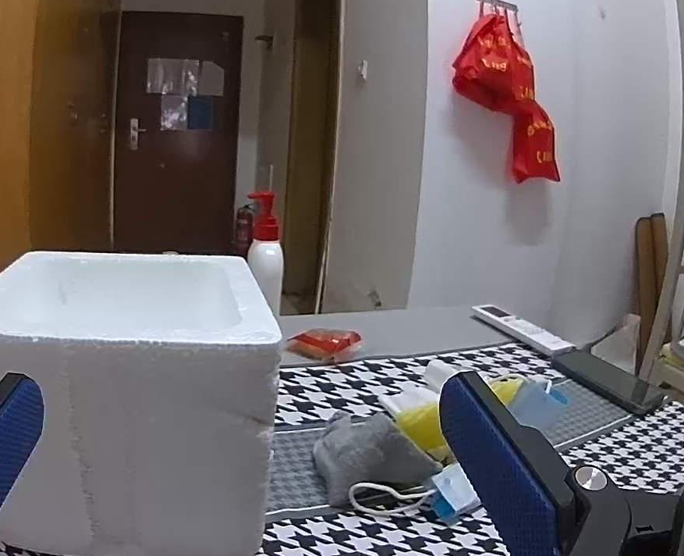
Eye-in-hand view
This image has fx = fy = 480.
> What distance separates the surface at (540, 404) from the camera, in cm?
34.7
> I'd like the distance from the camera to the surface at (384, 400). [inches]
19.5
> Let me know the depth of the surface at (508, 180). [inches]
67.5
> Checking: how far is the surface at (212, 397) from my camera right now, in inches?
9.1
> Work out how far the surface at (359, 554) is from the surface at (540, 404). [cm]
17.3
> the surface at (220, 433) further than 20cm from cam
yep
